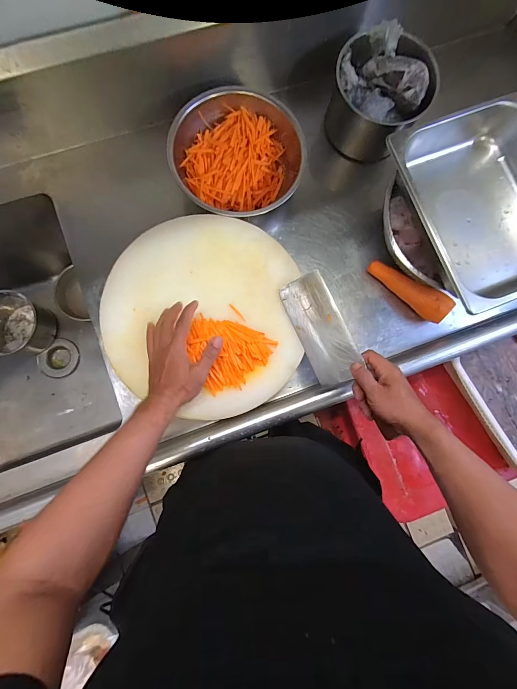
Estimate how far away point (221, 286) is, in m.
0.54
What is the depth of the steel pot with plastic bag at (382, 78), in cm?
61.5
